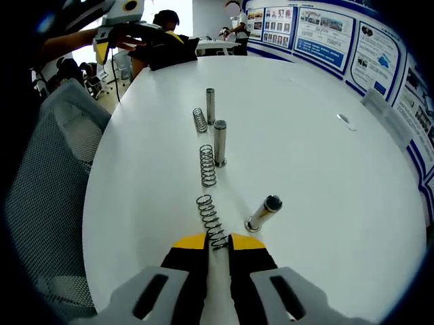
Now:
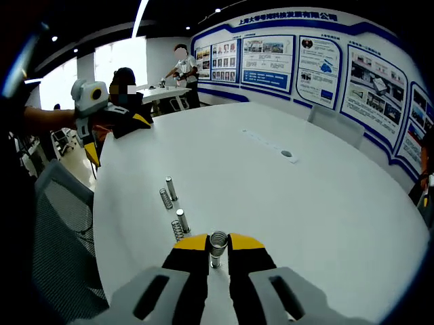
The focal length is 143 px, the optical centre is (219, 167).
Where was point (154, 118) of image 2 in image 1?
[198, 57]
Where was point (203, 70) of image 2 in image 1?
[254, 30]
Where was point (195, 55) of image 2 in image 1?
[247, 15]
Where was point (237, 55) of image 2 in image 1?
[292, 22]
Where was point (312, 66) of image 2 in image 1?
[370, 55]
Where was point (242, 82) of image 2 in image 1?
[295, 49]
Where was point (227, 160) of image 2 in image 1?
[282, 101]
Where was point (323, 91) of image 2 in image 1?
[376, 83]
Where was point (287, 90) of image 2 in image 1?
[341, 69]
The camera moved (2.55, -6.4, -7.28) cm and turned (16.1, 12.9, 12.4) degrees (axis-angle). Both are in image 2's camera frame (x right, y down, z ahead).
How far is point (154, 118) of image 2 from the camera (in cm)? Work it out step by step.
Same point in image 1: (198, 57)
Lens distortion: too large to triangulate
Depth: about 75.3 cm
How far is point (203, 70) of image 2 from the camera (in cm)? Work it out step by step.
Same point in image 1: (254, 30)
Lens distortion: too large to triangulate
Depth: about 347.4 cm
